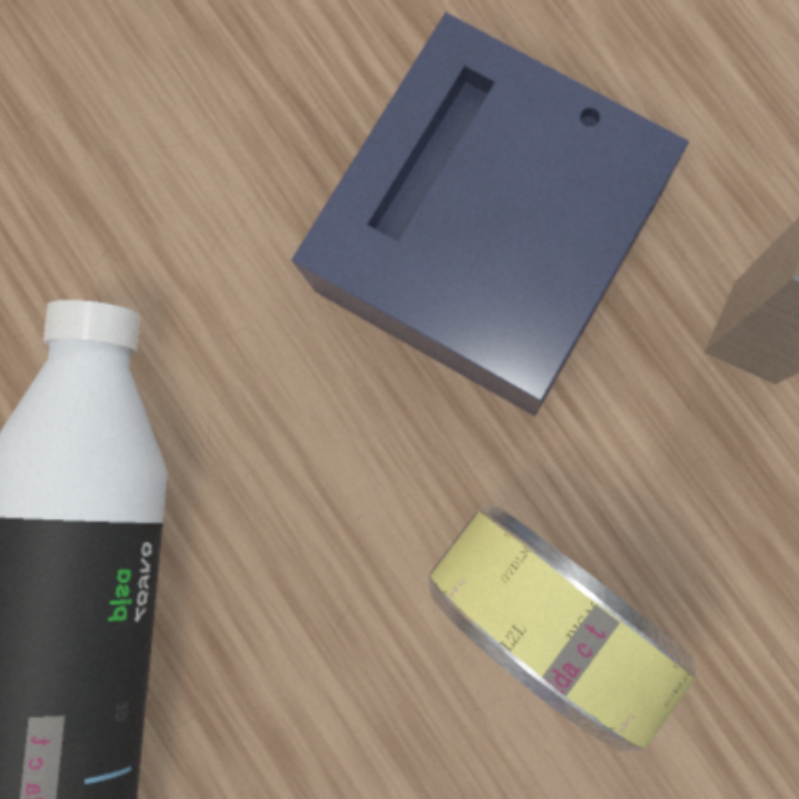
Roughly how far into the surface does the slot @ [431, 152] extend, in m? 0.012 m
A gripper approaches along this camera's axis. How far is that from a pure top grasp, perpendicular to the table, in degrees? 10 degrees
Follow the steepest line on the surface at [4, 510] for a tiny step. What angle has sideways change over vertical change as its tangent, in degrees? 72 degrees
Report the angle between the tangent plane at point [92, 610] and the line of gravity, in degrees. 48 degrees
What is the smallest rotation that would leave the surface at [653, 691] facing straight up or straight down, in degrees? 42 degrees
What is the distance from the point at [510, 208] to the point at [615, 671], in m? 0.154 m
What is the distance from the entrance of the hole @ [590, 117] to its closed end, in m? 0.007 m
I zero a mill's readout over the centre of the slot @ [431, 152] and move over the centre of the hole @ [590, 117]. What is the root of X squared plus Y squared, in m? 0.056 m
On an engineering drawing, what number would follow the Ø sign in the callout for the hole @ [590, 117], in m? 0.007 m
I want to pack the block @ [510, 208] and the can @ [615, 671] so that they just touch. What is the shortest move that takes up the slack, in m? 0.037 m
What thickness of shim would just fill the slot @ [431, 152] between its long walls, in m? 0.012 m
